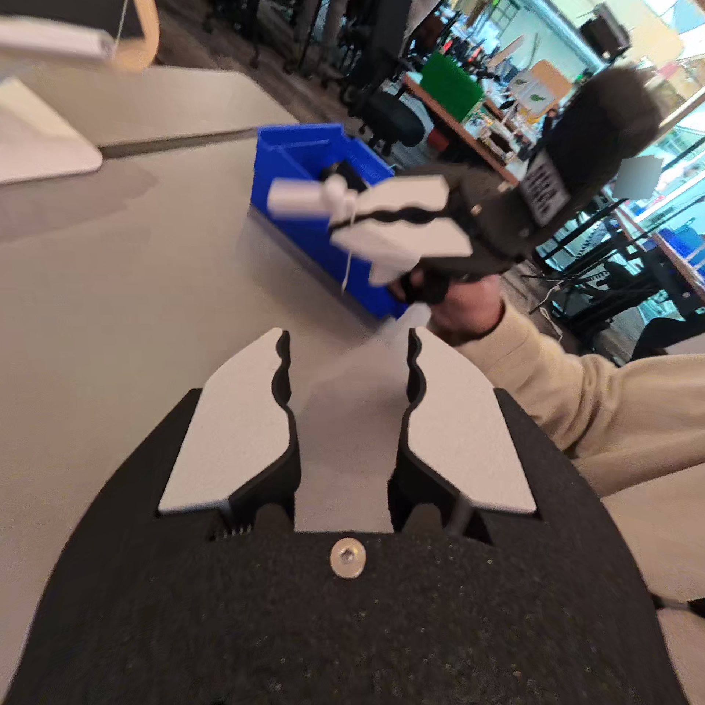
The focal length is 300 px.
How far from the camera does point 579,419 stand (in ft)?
1.25

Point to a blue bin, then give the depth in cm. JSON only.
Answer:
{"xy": [305, 244], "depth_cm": 43.8}

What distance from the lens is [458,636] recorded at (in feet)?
0.14

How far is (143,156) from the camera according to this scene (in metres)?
0.39

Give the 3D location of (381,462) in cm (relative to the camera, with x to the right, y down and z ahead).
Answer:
(3.2, 12.3, 33.1)

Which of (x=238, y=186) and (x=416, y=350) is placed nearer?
(x=416, y=350)

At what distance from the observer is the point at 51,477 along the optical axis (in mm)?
200

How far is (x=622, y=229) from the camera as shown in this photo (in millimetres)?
2632

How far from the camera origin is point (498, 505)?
6.0 cm

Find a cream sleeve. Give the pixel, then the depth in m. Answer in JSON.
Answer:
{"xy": [572, 400], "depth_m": 0.369}

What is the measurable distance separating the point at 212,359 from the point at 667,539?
20.03 inches

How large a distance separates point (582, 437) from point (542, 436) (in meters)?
0.42

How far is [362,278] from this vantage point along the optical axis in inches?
16.43

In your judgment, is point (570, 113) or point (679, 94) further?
point (679, 94)

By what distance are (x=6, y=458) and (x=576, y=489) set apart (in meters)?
0.31

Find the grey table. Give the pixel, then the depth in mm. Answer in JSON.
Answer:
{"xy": [133, 305], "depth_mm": 285}

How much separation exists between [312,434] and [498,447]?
0.838ft

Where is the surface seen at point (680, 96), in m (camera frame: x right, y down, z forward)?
(4.528, -3.539, 4.087)

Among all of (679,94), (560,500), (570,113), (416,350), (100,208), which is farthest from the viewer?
(679,94)

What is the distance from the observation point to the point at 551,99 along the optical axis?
73.52 inches
